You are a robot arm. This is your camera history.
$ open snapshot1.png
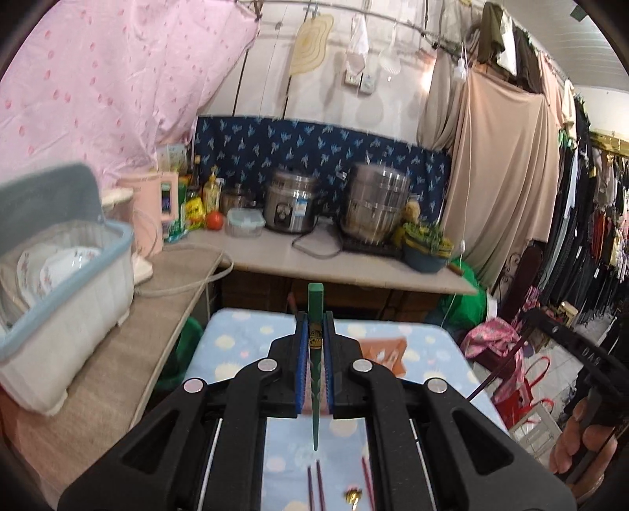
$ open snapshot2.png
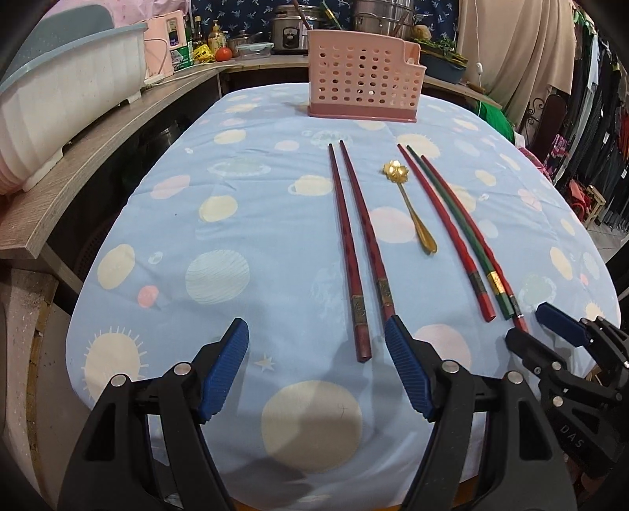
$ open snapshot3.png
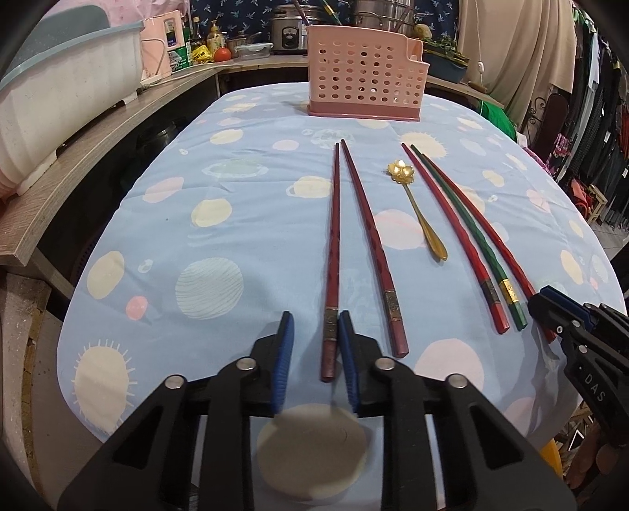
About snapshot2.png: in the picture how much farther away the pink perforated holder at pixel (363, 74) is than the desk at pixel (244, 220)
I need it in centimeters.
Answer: The pink perforated holder at pixel (363, 74) is farther by 9.1 centimetres.
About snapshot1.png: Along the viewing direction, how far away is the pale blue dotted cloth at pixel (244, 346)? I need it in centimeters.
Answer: Around 49.7 centimetres.
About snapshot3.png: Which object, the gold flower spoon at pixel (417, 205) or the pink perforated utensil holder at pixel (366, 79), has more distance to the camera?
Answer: The more distant is the pink perforated utensil holder.
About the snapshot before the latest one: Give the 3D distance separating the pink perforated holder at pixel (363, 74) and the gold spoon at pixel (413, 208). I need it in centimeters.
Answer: They're about 23.8 centimetres apart.
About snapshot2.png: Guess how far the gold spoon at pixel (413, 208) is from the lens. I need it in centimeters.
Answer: It's roughly 20.3 centimetres from the lens.
